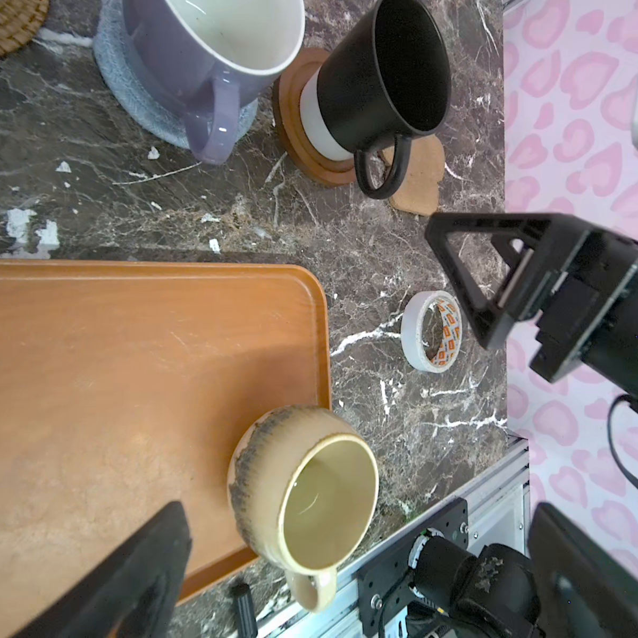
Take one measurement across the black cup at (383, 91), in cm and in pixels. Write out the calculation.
Physical size ≈ 9.5 cm
Opposite edges: (329, 55), (437, 128)
Apparent size = sqrt((437 - 329)^2 + (128 - 55)^2) = 130 px
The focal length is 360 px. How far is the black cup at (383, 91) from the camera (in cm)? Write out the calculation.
Depth = focal length * physical size / apparent size = 360 * 9.5 / 130 = 26.3 cm
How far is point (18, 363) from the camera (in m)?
0.20
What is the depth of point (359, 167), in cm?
30.1
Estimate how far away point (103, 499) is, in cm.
22.7
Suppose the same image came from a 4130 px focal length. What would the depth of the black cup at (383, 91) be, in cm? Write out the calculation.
Depth = focal length * physical size / apparent size = 4130 * 9.5 / 130 = 301.8 cm
